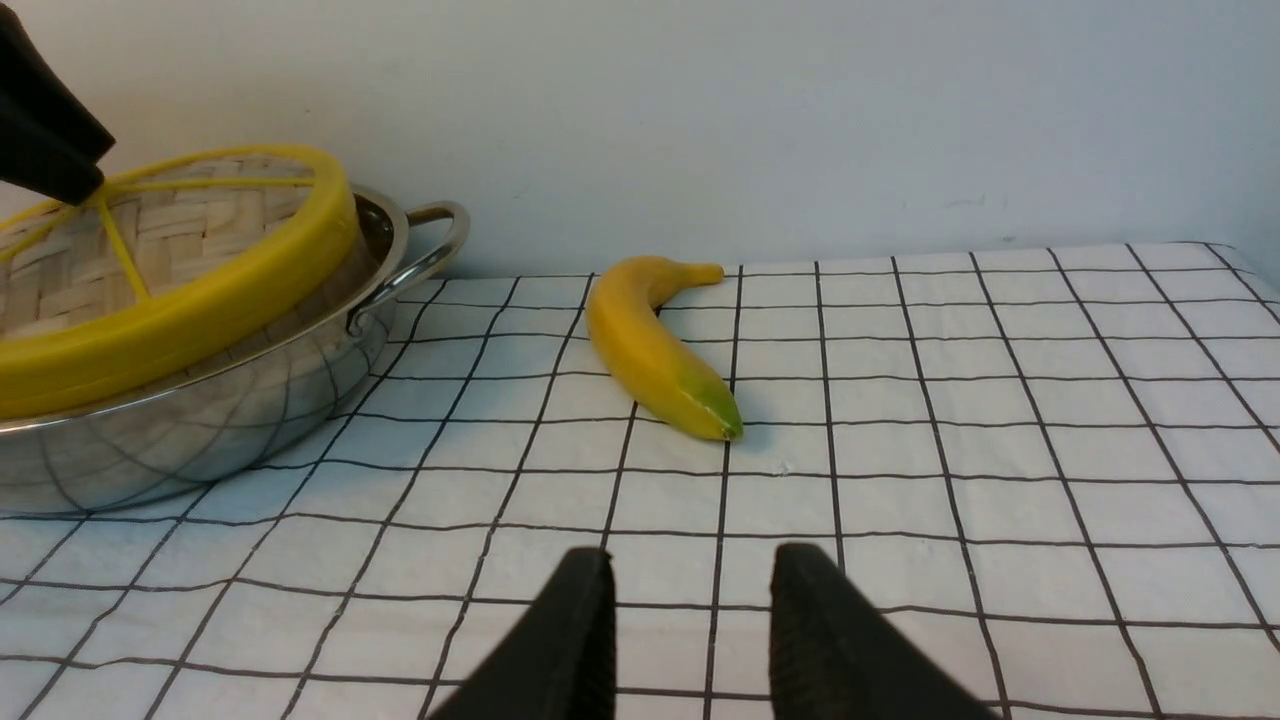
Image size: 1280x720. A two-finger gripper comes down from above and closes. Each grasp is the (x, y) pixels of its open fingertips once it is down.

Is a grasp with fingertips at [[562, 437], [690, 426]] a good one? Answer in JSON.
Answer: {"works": false, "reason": "finger_hits_object"}

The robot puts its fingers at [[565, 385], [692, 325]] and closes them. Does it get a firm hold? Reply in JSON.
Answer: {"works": true}

